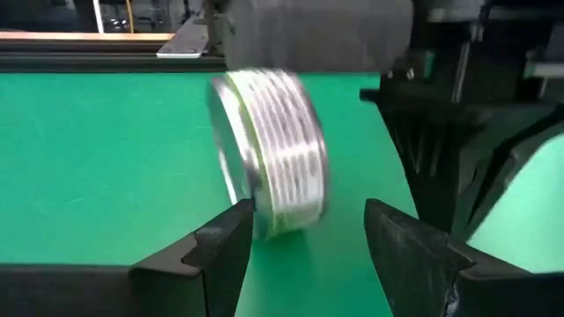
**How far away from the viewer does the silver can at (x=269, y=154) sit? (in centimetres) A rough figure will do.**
11 centimetres

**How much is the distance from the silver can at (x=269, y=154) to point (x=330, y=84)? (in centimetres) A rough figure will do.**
22 centimetres

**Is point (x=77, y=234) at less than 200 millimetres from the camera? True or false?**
True

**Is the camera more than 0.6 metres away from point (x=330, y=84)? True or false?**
False

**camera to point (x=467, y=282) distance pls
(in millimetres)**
55 millimetres

